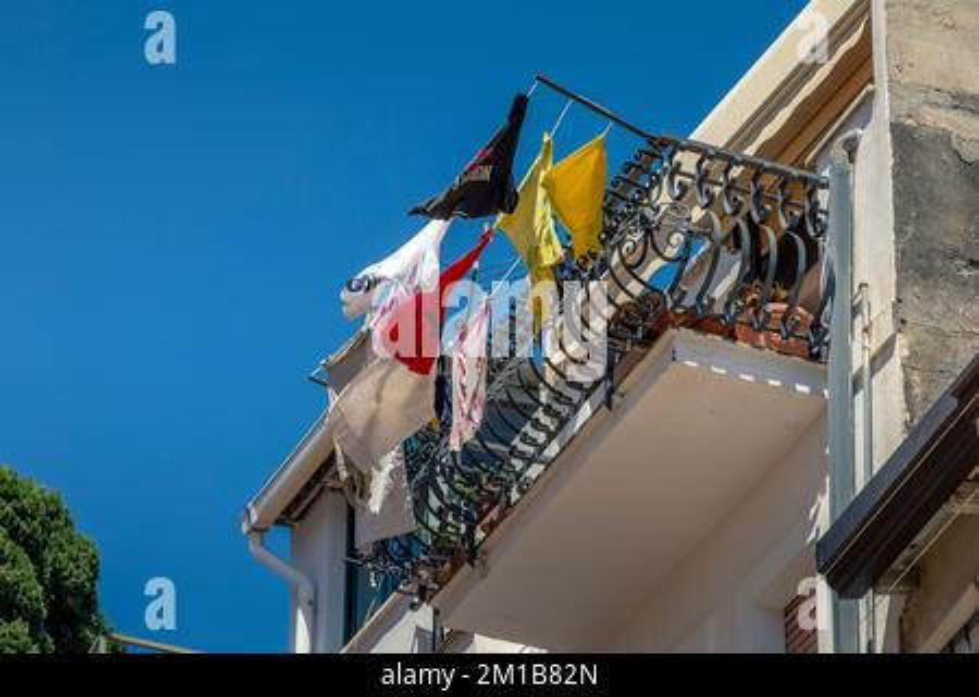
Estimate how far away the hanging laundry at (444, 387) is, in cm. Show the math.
Edges: (443, 355), (443, 427)
True span ≈ 37.9 cm
Span in the image = 427 − 355 = 72 px
Focal length ≈ 3080 px
Depth = focal length × true span / span in the image = 3080 × 37.9 / 72 = 1621.3 cm
